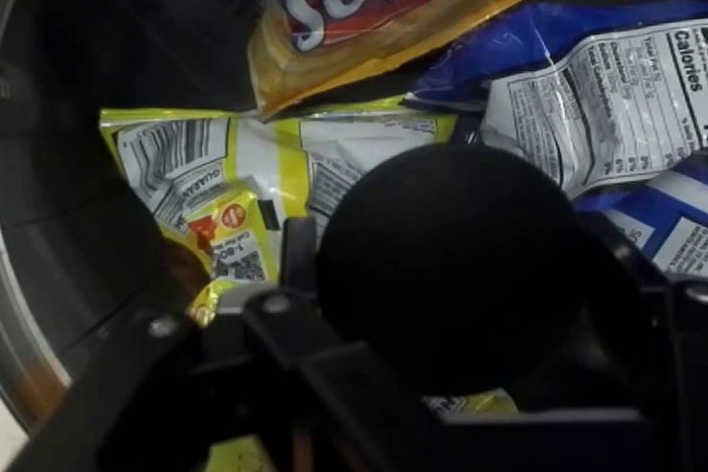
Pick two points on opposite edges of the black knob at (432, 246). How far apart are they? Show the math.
Real size ≈ 5.3 cm
Opposite edges: (352, 188), (561, 340)
Size in pixels = √((561 − 352)² + (340 − 188)²) = 258 px
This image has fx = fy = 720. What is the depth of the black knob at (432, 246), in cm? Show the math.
Depth = focal length × real size ÷ size in pixels = 720 × 5.3 ÷ 258 = 14.8 cm
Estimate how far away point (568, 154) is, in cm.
22.4
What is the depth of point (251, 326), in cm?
11.7
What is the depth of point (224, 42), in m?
0.270
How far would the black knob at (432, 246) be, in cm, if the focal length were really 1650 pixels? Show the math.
Depth = focal length × real size ÷ size in pixels = 1650 × 5.3 ÷ 258 = 33.9 cm
